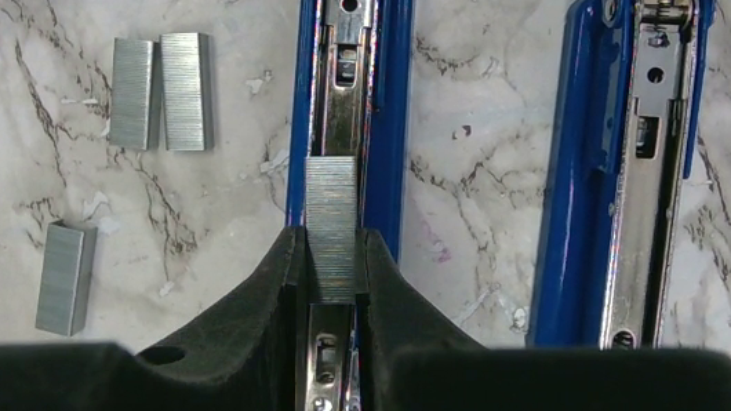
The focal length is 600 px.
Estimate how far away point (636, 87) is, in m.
0.149
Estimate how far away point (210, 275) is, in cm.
19.2
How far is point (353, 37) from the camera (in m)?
0.154
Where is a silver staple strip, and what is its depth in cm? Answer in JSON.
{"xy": [328, 214], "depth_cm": 14.6}
